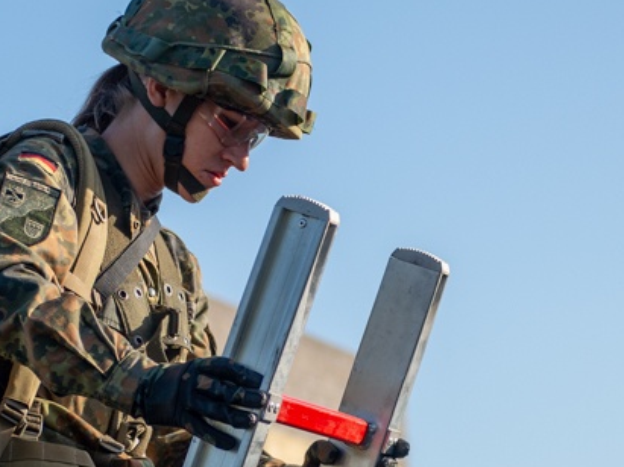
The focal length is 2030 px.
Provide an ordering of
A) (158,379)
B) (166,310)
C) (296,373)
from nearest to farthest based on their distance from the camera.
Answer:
(158,379) < (166,310) < (296,373)

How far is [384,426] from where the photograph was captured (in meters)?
4.82

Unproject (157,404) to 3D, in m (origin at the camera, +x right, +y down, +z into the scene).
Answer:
(-0.29, 0.31, 3.75)

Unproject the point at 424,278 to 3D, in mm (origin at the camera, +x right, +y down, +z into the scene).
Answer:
(272, 108, 4926)

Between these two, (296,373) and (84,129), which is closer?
(84,129)

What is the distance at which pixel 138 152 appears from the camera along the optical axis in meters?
4.49

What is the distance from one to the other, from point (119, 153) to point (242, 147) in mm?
271

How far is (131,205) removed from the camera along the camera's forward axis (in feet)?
14.5

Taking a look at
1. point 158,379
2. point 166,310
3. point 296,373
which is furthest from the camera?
point 296,373

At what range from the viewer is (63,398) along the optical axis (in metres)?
4.31

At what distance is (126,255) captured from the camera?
434 centimetres

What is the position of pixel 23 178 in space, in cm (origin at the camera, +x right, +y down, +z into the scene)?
(-57, -11, 407)

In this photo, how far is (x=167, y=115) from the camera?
4448 mm

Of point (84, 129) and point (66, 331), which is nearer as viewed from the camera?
point (66, 331)

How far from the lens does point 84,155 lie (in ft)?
14.0

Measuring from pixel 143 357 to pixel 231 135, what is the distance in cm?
77

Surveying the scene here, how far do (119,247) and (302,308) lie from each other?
459 millimetres

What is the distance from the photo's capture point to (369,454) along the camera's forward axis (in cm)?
481

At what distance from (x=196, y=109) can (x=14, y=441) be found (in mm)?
846

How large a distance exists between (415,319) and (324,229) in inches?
29.8

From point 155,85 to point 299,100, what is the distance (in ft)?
1.04

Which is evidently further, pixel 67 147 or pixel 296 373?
pixel 296 373

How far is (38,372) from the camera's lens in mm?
3822
